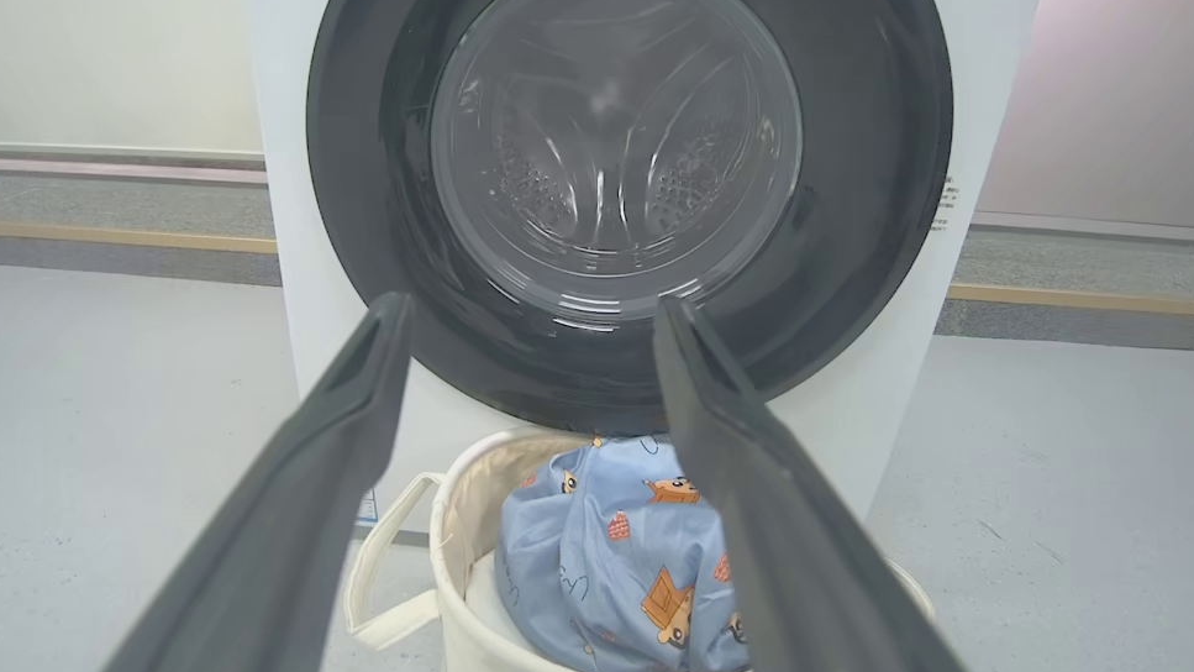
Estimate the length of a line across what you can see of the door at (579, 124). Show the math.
True span ≈ 47.6 cm
Endpoints: (306, 124), (951, 124)
Span in pixels = 951 - 306 = 645 px
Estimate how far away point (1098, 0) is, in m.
1.295
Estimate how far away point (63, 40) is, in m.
1.428
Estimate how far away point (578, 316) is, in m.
0.561
